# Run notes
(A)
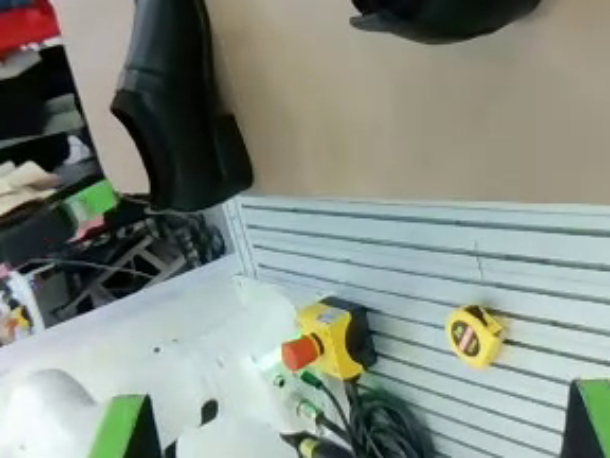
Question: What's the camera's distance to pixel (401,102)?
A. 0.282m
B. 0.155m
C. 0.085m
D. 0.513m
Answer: D.

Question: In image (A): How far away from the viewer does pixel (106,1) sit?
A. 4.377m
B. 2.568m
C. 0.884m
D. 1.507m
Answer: C.

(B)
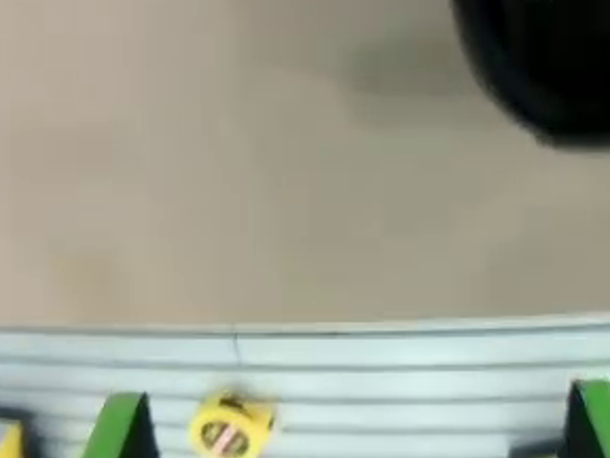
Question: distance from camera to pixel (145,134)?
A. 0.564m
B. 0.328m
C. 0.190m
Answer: B.

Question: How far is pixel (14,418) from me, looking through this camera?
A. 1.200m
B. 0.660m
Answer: B.

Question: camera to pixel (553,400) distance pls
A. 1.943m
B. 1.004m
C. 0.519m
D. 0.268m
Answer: C.

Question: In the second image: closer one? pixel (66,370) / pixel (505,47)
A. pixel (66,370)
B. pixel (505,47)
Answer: B.

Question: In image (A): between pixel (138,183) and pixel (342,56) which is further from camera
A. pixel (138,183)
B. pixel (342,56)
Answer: A.

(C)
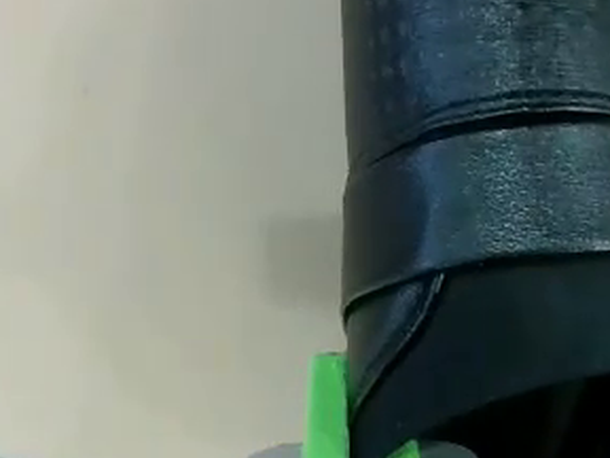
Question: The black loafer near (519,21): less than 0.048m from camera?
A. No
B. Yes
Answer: A.

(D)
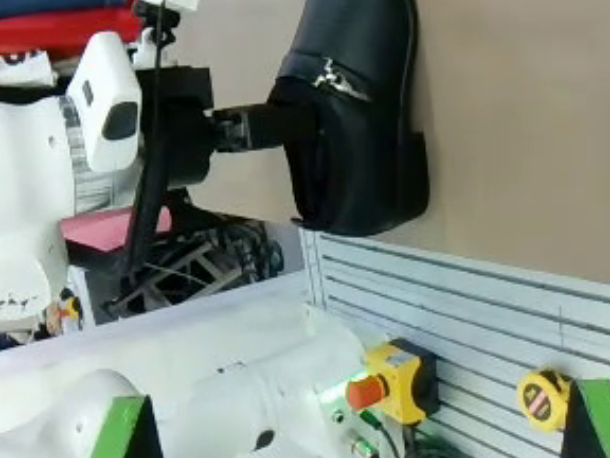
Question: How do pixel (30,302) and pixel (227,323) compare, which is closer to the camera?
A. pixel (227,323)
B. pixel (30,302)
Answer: B.

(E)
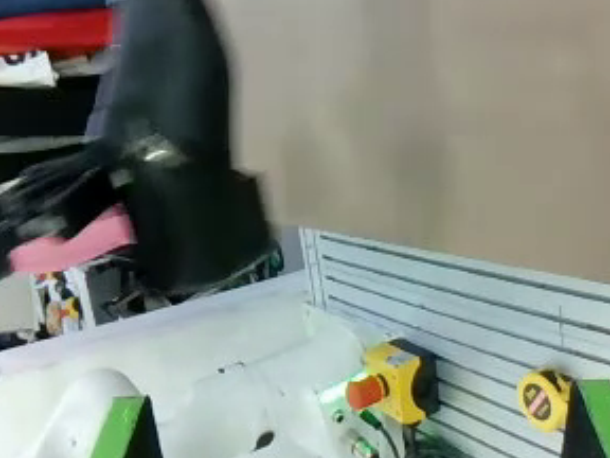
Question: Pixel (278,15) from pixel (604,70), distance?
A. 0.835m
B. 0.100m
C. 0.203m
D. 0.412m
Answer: D.

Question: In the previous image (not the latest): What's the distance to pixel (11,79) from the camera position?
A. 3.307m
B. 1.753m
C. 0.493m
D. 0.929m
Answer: B.

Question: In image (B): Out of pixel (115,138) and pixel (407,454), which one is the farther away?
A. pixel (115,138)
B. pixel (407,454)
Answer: B.

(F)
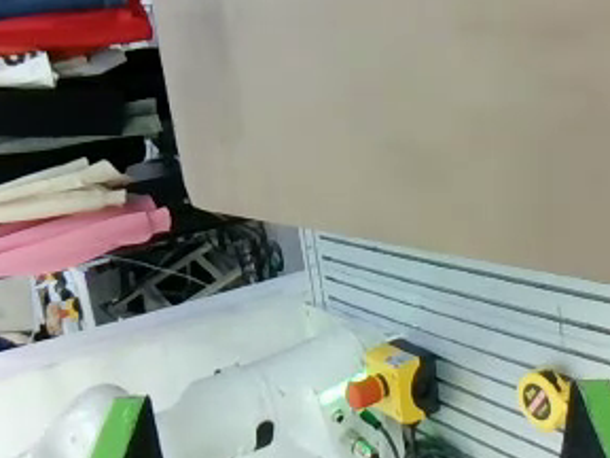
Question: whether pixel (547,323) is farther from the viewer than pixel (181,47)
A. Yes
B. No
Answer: B.

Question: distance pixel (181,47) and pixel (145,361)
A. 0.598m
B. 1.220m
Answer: B.

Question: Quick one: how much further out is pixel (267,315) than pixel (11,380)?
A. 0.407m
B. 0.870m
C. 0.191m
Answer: A.

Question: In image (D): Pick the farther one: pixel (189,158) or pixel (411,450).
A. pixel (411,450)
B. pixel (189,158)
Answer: A.

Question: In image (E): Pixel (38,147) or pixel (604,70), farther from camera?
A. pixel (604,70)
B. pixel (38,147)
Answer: B.

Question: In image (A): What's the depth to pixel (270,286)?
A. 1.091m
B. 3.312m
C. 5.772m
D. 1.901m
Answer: A.

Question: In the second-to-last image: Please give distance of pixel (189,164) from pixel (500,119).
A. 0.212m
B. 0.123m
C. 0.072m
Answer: A.

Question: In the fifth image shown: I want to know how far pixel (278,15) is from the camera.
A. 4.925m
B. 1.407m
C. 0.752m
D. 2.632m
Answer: C.

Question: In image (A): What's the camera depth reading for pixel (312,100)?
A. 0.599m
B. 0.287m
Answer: A.

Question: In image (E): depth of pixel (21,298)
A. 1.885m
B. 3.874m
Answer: B.

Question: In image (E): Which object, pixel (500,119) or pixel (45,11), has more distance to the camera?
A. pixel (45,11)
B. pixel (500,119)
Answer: A.

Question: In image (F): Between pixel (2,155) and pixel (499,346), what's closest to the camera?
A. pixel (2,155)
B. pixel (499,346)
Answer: B.

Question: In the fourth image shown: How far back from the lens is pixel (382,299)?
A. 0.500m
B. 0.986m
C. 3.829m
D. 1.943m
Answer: B.

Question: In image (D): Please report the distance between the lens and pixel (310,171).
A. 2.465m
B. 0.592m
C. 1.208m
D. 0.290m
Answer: B.

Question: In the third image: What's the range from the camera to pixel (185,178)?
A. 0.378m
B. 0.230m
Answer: B.

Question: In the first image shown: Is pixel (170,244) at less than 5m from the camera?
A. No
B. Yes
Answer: B.

